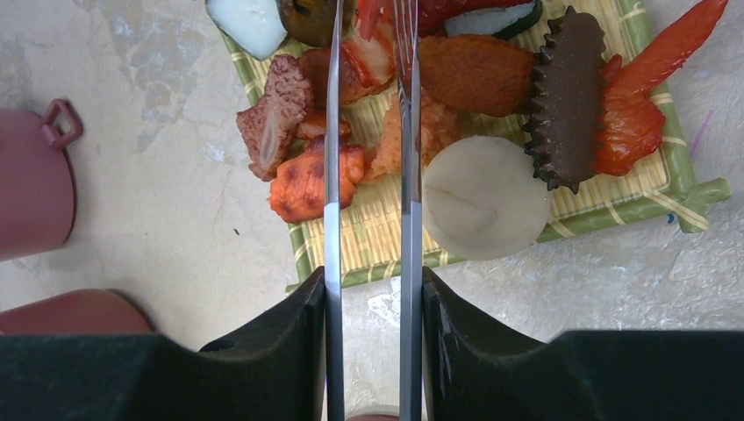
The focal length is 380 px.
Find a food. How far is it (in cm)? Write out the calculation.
Location: (487, 202)
Edge pixels: (451, 146), (511, 253)
Apparent span = sqrt((511 - 451)**2 + (253 - 146)**2) = 123 px
Actual span ~ 5.6 cm
Depth = focal length * actual span / apparent span = 380 * 5.6 / 123 = 17.3 cm
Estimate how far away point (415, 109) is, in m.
0.120
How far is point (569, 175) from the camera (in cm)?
14.8
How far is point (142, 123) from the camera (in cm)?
30.9
